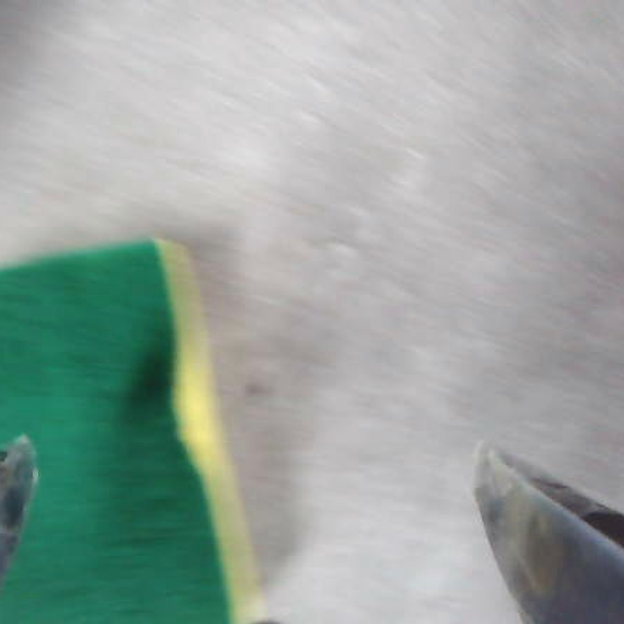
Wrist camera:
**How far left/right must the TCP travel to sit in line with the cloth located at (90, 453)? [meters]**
left: 0.045 meters

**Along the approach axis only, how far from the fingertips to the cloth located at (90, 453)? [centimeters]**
3.5 centimeters

